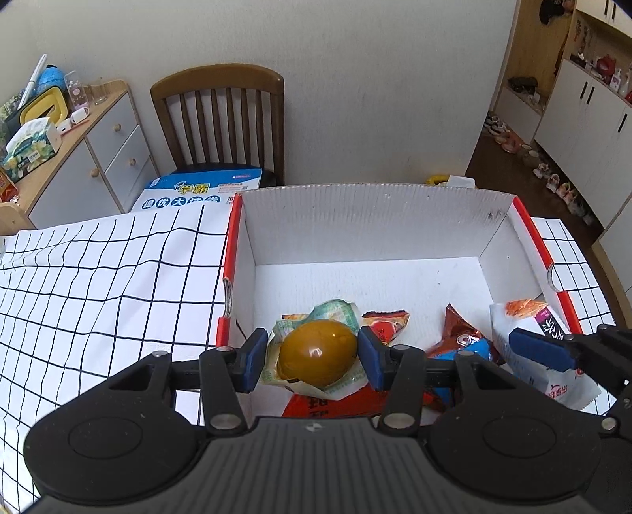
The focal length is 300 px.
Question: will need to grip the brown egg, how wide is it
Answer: 0.036 meters

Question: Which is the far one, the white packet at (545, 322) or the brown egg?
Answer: The white packet

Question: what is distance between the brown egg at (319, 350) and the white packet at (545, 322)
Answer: 0.183 meters

